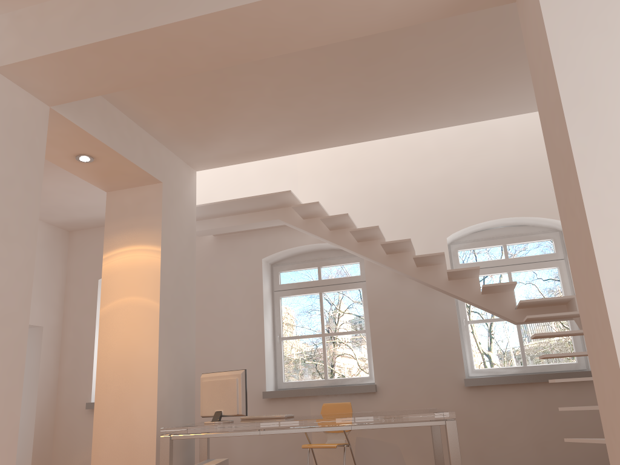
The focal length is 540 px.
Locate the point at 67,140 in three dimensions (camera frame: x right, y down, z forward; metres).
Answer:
(-1.95, -0.74, 4.32)

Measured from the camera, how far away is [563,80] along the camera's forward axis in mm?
2347

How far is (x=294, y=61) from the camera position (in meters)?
4.14

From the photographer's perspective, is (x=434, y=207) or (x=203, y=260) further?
(x=203, y=260)

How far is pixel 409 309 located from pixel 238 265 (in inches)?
87.9

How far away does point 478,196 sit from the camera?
20.6 ft

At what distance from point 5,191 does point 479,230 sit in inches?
200

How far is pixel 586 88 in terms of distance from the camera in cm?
231

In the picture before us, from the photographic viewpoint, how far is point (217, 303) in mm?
6839

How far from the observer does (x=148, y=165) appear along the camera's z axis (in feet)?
16.5

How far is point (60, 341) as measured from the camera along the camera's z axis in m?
7.31

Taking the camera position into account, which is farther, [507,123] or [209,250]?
[209,250]

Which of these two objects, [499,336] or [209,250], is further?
[499,336]

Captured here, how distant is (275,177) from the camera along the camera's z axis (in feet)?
23.3

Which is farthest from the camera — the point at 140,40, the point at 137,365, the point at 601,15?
the point at 137,365

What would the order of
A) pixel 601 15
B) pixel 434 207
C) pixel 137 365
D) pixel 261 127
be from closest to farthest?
pixel 601 15 → pixel 137 365 → pixel 261 127 → pixel 434 207

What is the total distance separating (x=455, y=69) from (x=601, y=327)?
9.15 ft

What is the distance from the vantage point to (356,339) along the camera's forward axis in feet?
27.3

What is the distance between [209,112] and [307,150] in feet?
4.07

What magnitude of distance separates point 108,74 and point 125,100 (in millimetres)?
1074

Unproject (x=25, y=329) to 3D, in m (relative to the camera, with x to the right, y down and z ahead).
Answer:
(-1.77, 0.60, 3.34)

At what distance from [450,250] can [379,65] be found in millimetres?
3011

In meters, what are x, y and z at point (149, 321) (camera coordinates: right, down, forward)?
(-1.46, 0.81, 4.87)
